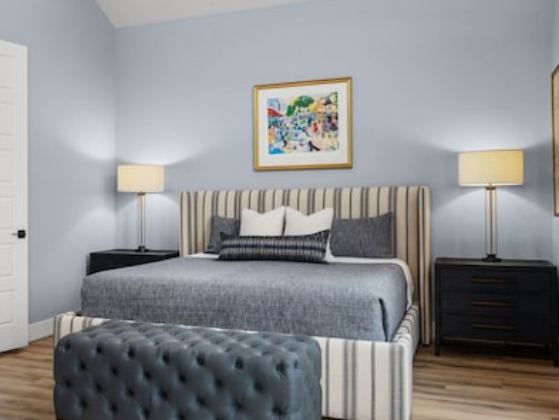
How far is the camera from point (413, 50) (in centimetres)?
503

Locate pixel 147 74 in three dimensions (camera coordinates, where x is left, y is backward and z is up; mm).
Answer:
(1303, -5752, 1332)

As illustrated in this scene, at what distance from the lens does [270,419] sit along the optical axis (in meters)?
2.52

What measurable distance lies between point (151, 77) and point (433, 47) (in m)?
2.60

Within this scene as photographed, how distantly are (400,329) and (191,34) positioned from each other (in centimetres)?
354

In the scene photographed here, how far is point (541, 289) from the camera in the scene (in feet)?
13.8

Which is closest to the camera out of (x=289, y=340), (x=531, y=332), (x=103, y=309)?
(x=289, y=340)

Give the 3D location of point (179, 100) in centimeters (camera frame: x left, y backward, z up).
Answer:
(96, -564, 105)

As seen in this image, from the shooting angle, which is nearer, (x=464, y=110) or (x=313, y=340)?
(x=313, y=340)

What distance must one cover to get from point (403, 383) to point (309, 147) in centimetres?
275

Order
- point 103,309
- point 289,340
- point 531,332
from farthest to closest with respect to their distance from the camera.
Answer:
point 531,332 → point 103,309 → point 289,340

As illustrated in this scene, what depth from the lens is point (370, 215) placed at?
4.88 metres

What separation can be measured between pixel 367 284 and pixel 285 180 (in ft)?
7.35

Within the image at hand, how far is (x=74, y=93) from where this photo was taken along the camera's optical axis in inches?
205

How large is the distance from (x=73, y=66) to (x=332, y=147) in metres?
2.42

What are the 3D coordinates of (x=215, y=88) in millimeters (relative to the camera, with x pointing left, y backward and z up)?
(603, -5538, 1132)

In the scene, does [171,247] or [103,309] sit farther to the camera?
[171,247]

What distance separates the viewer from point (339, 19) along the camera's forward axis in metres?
5.19

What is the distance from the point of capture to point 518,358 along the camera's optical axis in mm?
4406

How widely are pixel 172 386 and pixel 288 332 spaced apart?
726 mm

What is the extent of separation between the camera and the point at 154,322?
3.32m

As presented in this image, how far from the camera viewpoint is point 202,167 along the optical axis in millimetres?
5578

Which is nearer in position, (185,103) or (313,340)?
(313,340)
